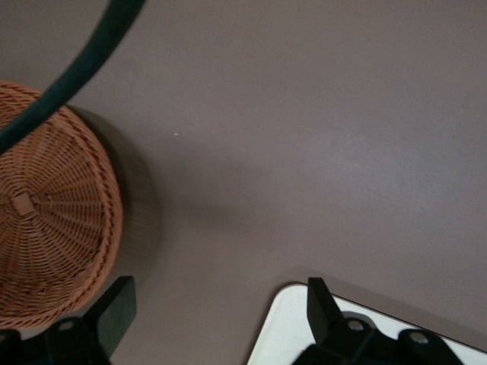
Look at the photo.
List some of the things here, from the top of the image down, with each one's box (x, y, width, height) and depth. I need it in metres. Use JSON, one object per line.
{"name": "brown wicker basket", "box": [0, 81, 123, 247], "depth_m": 0.373}
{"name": "white tray", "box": [247, 284, 240, 81], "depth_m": 0.387}

